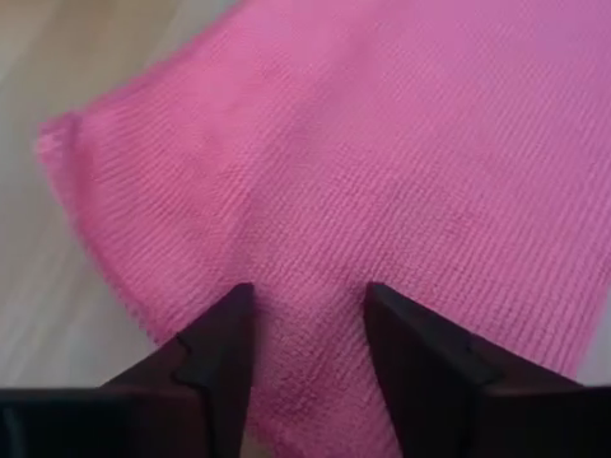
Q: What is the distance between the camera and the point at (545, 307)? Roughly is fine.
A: Somewhere near 5 inches.
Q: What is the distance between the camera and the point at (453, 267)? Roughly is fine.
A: Somewhere near 5 inches.
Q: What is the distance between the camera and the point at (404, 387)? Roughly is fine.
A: Somewhere near 3 inches.
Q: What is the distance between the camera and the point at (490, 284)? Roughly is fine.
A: Somewhere near 5 inches.
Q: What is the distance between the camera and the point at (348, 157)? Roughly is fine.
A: Somewhere near 5 inches.
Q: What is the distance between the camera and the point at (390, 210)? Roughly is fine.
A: Somewhere near 5 inches.
